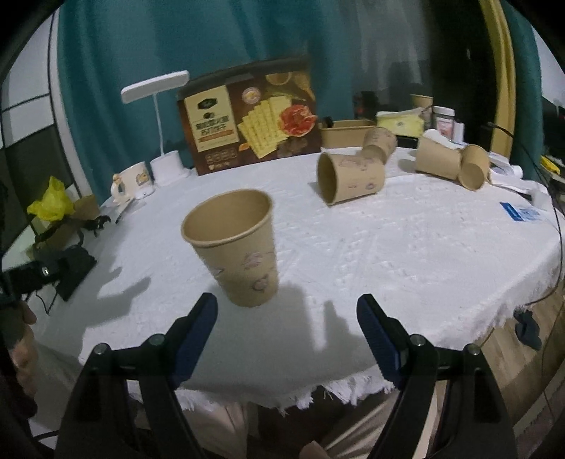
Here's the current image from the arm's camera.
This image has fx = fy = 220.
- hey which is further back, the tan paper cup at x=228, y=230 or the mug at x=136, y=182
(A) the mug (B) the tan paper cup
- A
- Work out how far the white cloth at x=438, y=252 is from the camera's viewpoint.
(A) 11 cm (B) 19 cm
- B
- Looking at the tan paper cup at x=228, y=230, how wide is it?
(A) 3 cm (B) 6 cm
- B
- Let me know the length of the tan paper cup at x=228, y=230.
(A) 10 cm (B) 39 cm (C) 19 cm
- A
